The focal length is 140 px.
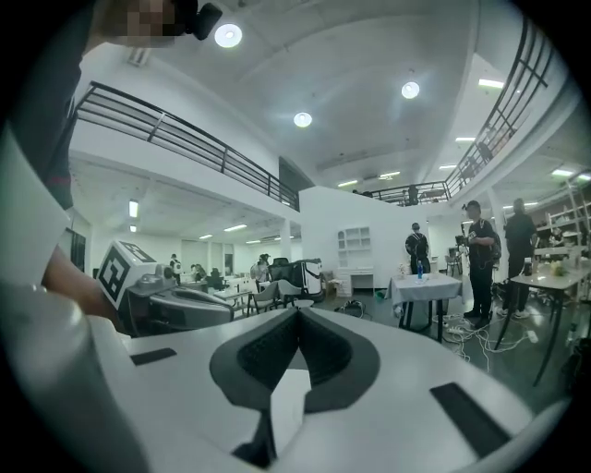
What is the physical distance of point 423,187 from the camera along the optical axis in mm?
5384

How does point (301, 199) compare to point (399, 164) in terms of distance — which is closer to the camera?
point (301, 199)

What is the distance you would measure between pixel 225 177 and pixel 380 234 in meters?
4.887

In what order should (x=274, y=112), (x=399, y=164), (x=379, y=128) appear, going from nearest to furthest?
(x=274, y=112), (x=379, y=128), (x=399, y=164)

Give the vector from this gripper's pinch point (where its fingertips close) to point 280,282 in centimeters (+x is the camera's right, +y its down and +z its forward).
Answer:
(-30.9, 80.8, 247.4)

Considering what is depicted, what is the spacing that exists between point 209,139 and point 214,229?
391.3 cm

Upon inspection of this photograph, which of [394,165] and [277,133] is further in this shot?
[394,165]

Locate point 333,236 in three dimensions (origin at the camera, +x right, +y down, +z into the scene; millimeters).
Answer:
(1319, -45, 4848)

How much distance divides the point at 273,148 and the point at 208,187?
12.418ft

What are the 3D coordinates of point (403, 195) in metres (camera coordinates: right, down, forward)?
(5.141, -2.030, 5.626)

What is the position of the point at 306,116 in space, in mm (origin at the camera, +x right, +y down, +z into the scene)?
(312, -4025, 3787)

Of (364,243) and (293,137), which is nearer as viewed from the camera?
(364,243)

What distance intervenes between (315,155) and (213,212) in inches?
214.42

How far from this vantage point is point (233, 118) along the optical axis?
3.618 meters

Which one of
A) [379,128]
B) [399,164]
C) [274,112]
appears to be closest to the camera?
[274,112]

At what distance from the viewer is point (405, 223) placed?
13.131 ft

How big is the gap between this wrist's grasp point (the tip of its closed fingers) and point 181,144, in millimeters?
3997

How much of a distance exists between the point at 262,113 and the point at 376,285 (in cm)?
714.0

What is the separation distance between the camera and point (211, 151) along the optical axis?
9.568 ft

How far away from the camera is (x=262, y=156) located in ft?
15.491

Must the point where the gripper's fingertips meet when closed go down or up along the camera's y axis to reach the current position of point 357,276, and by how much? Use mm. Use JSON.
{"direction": "down", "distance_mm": 1245}

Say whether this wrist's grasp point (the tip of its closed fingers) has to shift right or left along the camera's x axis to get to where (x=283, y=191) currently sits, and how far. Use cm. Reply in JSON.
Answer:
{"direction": "left", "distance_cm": 51.2}

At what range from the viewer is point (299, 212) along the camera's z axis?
5.842 meters

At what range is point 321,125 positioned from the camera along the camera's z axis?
475.4 centimetres

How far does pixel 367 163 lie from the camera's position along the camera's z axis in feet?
23.340

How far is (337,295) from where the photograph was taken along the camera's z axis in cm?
422.6

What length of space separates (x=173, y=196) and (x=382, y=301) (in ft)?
20.672
